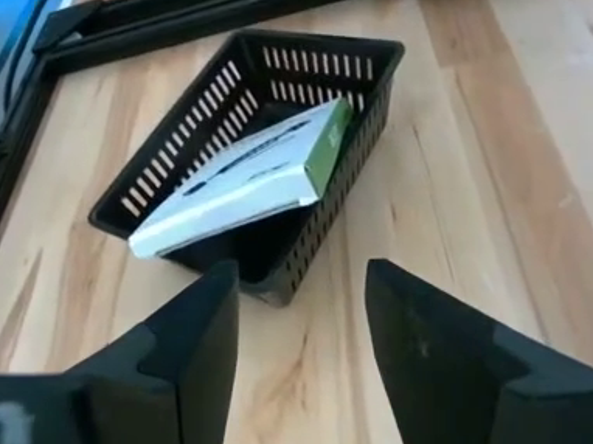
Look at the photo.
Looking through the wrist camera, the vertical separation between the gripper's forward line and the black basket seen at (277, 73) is 2 cm up.
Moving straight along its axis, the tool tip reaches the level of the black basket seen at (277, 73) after 23 cm.
